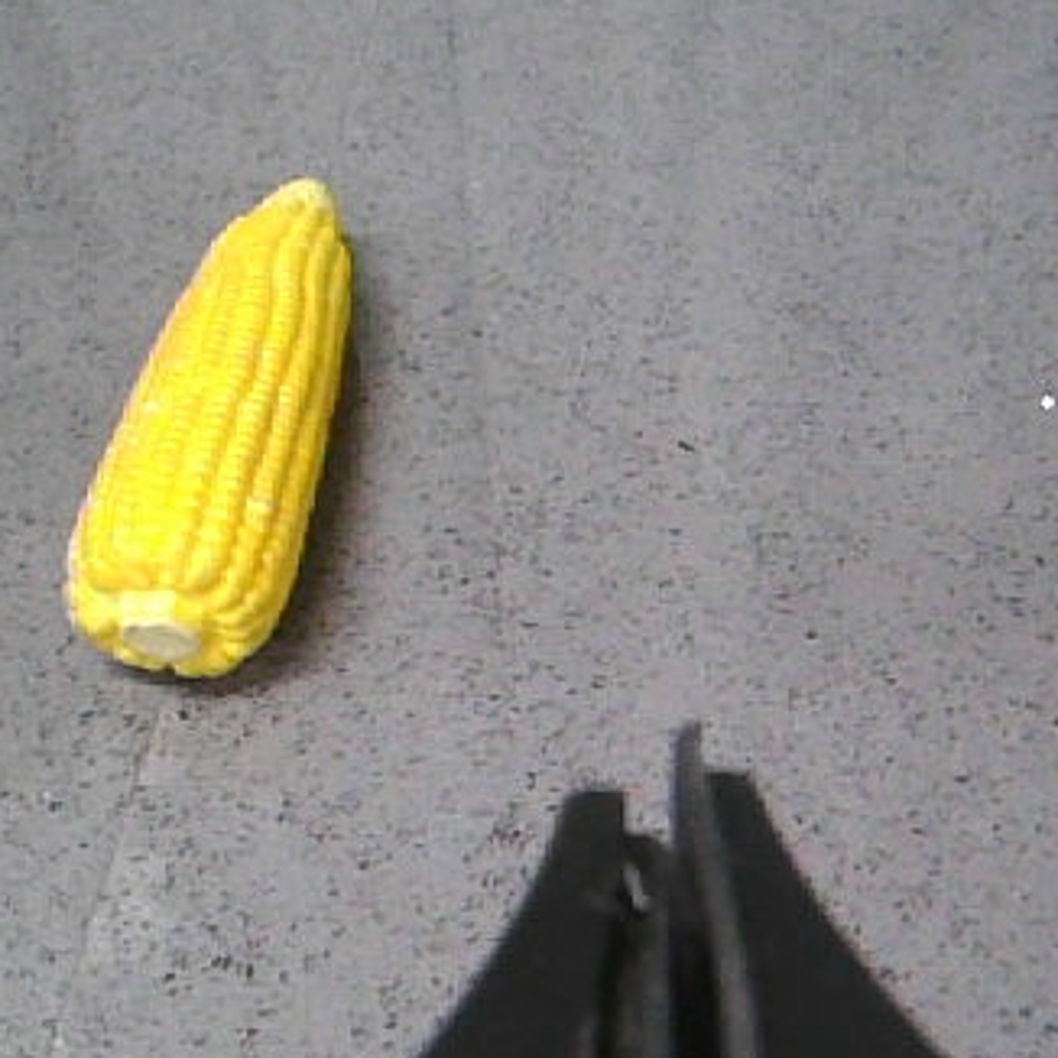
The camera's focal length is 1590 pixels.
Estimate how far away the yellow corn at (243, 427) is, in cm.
37.6
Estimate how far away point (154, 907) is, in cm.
33.9
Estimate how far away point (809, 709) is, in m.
0.38
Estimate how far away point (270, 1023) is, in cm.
32.0
